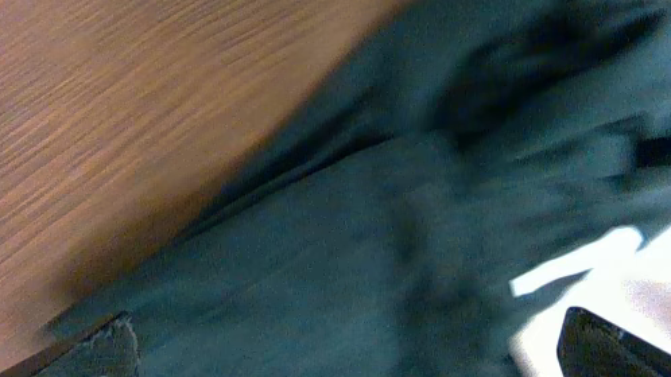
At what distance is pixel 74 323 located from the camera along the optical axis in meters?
0.218

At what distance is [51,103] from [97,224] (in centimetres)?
6.6

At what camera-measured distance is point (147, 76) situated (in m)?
0.235

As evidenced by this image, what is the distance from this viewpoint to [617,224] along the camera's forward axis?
277 millimetres

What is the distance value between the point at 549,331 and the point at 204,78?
0.913 ft

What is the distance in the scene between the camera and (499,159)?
23.2cm

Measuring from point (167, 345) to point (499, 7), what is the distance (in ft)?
0.873

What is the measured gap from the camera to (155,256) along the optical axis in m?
0.220

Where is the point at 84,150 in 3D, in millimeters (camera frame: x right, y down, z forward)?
(-130, -20, 230)

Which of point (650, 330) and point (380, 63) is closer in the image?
point (380, 63)

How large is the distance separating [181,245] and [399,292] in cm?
12.4

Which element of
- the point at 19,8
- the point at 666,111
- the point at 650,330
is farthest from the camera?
the point at 650,330

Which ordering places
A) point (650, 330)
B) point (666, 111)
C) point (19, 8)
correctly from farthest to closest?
point (650, 330)
point (666, 111)
point (19, 8)

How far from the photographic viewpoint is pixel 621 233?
27.8cm

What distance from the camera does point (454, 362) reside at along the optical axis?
0.867ft

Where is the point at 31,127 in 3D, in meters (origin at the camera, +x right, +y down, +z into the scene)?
(-0.154, -0.031, 0.225)

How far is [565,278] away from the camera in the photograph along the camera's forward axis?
10.98 inches

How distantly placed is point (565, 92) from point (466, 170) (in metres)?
0.067

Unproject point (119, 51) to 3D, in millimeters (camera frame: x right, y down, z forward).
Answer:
(-114, -72, 232)

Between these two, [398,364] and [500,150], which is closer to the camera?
[500,150]

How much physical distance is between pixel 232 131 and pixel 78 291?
0.379 feet

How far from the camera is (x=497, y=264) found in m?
0.270

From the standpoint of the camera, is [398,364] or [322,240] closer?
[322,240]
